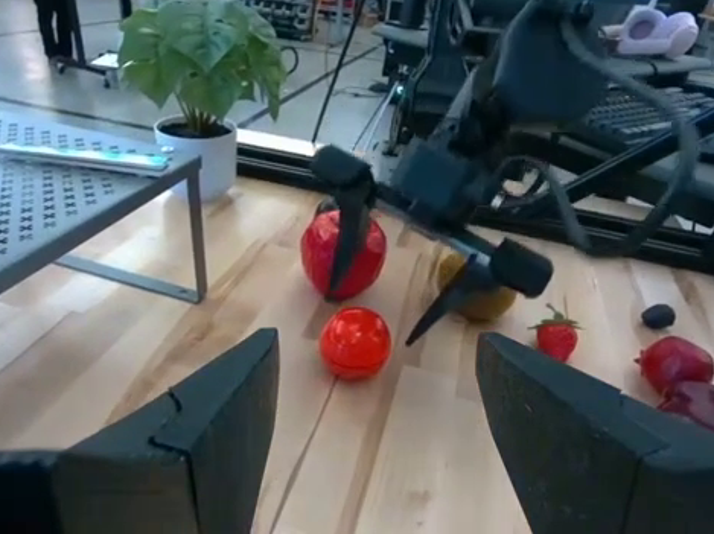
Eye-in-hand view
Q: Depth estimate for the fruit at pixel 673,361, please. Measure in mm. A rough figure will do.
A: 375 mm
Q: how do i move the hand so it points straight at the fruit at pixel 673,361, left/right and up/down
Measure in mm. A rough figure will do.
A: Right by 249 mm, down by 142 mm
